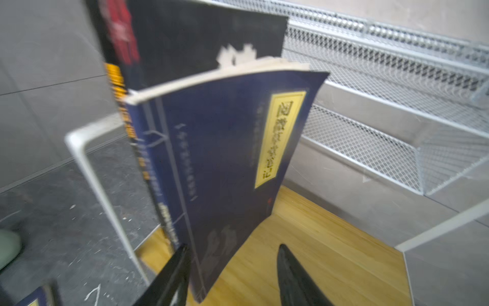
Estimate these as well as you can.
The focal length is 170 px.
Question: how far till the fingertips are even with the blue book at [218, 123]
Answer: 3.6cm

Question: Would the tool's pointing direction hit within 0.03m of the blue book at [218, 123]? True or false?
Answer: false

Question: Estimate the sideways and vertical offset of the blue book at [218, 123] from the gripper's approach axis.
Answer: 0.8cm left, 5.7cm up

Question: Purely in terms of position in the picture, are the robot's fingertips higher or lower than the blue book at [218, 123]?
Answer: lower

